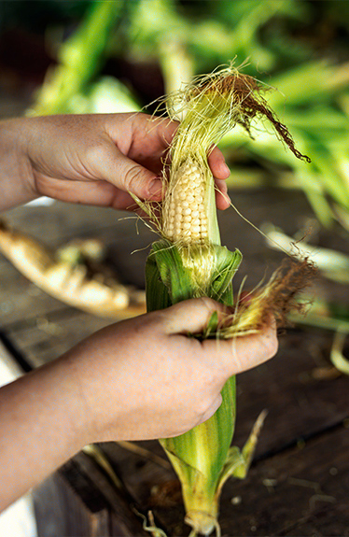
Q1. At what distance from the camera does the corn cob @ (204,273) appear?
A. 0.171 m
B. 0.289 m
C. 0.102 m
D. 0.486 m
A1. D

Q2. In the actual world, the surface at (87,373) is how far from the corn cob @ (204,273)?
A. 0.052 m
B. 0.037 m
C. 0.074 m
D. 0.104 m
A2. D

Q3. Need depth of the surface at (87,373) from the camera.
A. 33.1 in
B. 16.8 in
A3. B

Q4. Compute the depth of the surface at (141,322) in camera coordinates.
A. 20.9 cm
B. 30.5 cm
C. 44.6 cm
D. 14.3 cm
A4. C

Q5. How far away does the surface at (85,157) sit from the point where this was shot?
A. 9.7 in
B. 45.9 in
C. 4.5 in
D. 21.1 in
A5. D

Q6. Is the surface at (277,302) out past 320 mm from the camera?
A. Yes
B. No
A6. A

